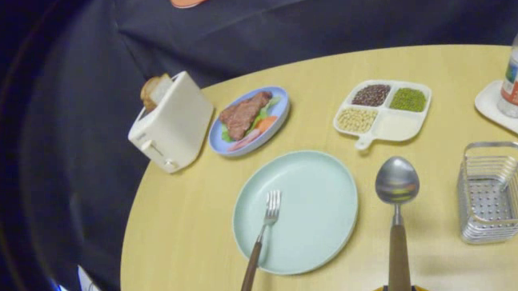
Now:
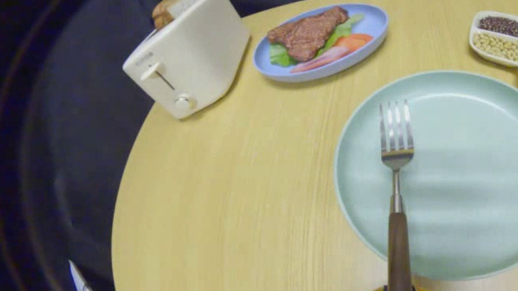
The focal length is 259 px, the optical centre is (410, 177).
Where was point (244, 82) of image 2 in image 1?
[206, 151]
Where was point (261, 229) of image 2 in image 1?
[208, 244]
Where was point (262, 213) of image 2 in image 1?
[209, 235]
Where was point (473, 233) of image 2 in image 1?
[295, 253]
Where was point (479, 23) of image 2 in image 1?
[354, 96]
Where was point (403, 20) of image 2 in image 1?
[309, 95]
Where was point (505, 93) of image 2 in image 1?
[333, 163]
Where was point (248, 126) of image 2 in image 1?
[207, 183]
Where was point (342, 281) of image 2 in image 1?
[238, 273]
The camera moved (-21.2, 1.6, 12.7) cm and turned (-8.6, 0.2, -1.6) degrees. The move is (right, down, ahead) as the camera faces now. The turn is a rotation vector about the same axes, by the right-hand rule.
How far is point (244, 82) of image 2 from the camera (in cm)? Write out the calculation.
Same point in image 1: (206, 151)
Lens distortion: too large to triangulate
Depth by eye ≈ 30.5 cm
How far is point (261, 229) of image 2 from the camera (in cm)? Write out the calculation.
Same point in image 1: (208, 244)
Lens distortion: too large to triangulate
Depth by eye ≈ 21.6 cm
